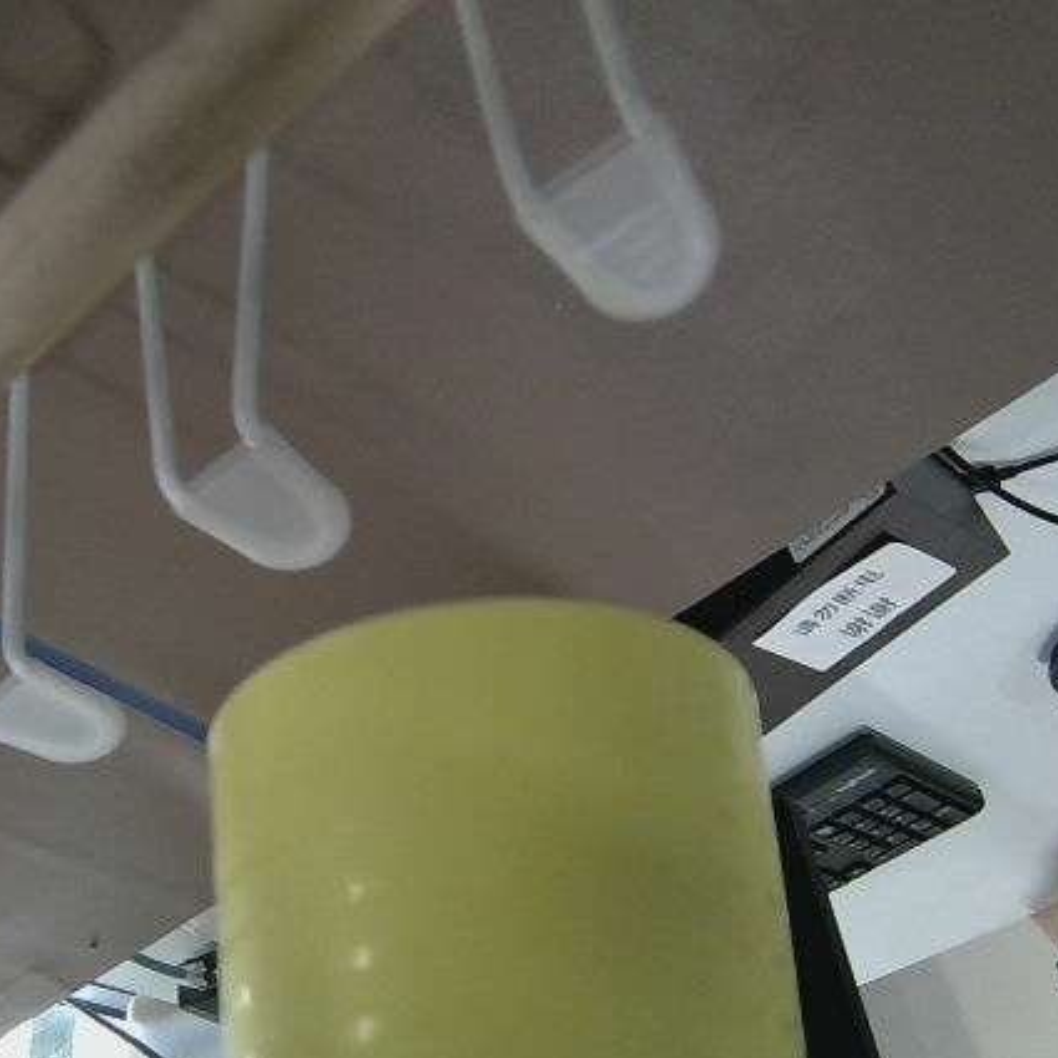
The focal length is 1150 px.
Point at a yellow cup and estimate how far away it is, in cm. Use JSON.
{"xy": [504, 922], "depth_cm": 10.9}
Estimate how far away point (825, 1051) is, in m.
0.439
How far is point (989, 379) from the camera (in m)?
0.379
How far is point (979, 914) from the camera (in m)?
0.947
